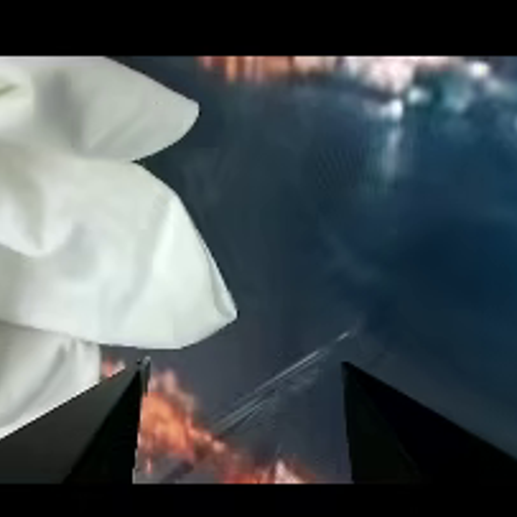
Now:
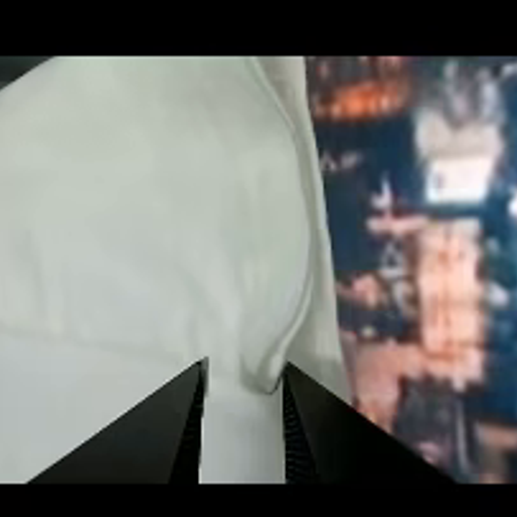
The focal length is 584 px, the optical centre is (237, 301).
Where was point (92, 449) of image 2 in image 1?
on the gripper
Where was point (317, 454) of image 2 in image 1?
on the gripper
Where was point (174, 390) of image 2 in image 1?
on the gripper
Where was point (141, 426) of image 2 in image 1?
on the gripper
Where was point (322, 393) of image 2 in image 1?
on the gripper
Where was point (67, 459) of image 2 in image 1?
on the gripper
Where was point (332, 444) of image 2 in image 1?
on the gripper
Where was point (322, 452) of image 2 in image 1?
on the gripper
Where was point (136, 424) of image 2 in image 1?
on the gripper
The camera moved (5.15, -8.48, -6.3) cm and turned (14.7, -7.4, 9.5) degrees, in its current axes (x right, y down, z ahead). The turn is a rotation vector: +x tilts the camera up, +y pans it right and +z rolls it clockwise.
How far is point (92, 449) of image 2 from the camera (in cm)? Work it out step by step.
Match in image 1: it moves with the camera, so can't triangulate
Depth ≈ 13.0 cm
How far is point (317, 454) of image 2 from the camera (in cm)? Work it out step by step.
Match in image 1: it moves with the camera, so can't triangulate
Depth ≈ 14.5 cm
